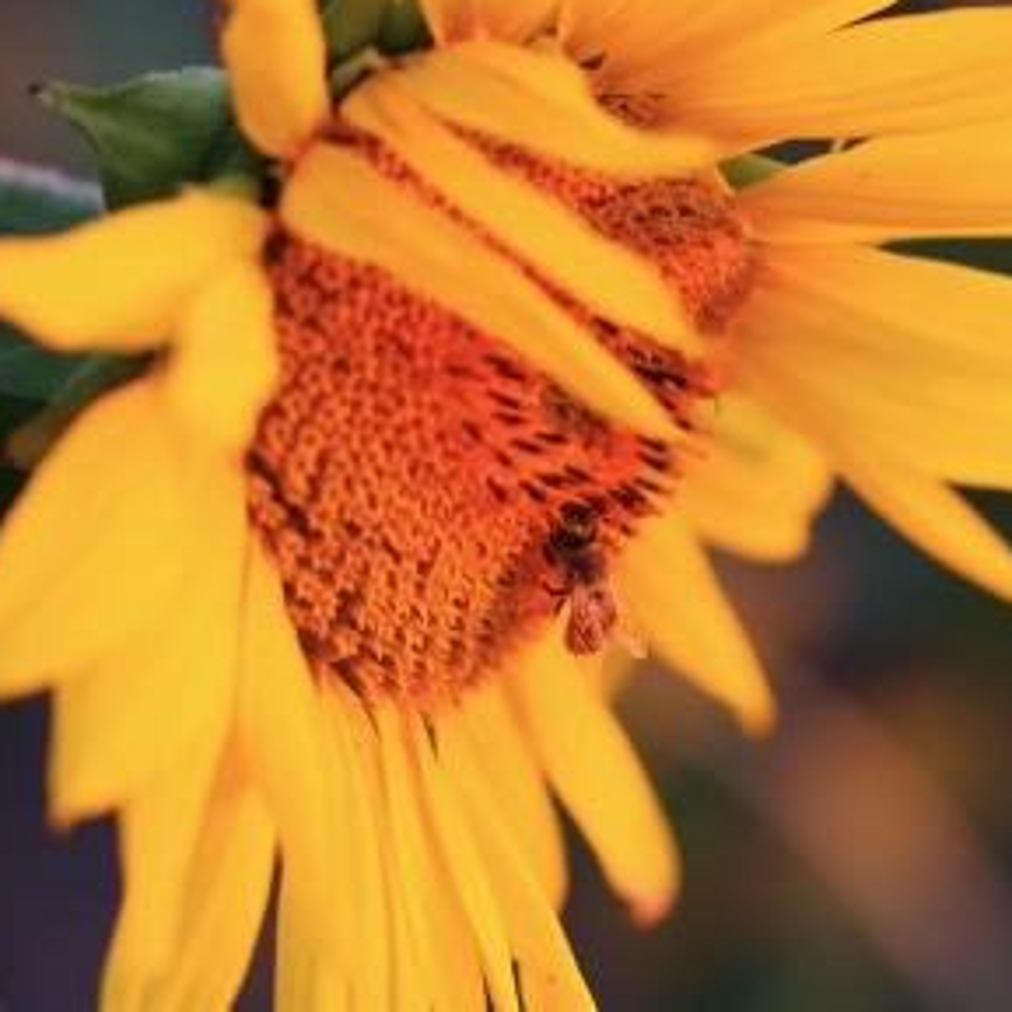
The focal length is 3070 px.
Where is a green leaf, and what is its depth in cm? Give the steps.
Location: (152, 131)
Endpoints: (40, 99), (243, 141)
Apparent size = √((243 − 40)² + (141 − 99)²) = 207 px
True size ≈ 1.8 cm
Depth = focal length × true size / apparent size = 3070 × 1.8 / 207 = 26.7 cm
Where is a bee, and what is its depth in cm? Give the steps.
Location: (590, 590)
Endpoints: (562, 509), (604, 653)
Apparent size = √((604 − 562)² + (653 − 509)²) = 150 px
True size ≈ 1.5 cm
Depth = focal length × true size / apparent size = 3070 × 1.5 / 150 = 30.7 cm
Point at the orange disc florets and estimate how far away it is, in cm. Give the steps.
Location: (467, 439)
Endpoints: (306, 649), (670, 180)
Apparent size = √((670 − 306)² + (649 − 180)²) = 594 px
True size ≈ 5.4 cm
Depth = focal length × true size / apparent size = 3070 × 5.4 / 594 = 27.9 cm
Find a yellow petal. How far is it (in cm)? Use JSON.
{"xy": [901, 75], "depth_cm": 27.3}
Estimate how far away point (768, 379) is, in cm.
31.3
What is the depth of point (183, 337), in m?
0.24
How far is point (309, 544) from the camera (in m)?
0.27
